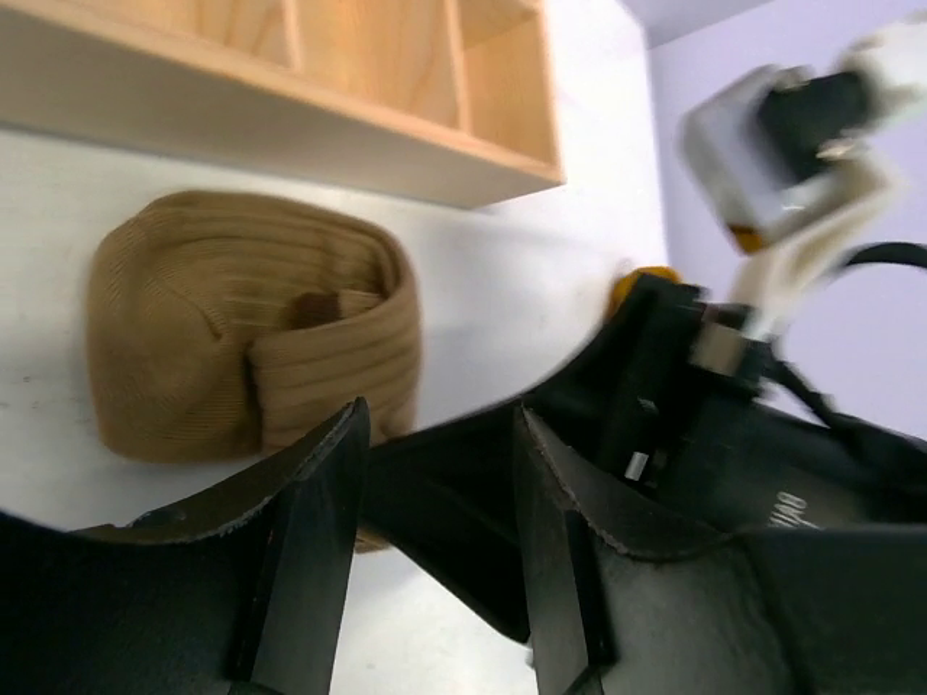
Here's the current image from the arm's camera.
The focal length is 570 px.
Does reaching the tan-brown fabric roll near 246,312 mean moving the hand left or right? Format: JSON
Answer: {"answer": "left"}
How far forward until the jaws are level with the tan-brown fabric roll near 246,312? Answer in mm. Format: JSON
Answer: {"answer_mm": 30}
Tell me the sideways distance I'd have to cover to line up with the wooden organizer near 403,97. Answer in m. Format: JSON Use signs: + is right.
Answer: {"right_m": -0.02}
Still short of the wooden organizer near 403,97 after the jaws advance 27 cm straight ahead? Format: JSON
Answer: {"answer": false}
